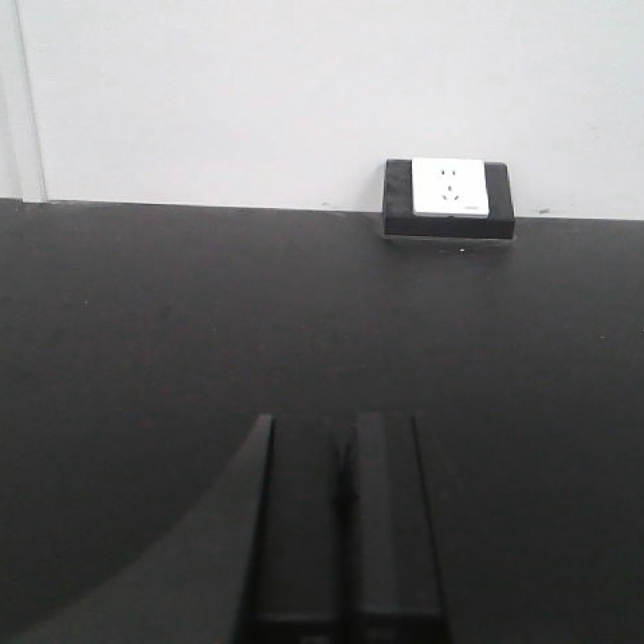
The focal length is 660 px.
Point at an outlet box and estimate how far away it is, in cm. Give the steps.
Pixel: (448, 187)
Edges: (413, 188), (486, 188)
Size in pixels = 486 - 413 = 73 px
Actual size ≈ 8.4 cm
Depth = focal length · actual size / size in pixels = 660 · 8.4 / 73 = 75.9 cm
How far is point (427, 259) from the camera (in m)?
0.687
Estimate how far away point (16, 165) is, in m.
0.814
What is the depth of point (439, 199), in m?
0.755
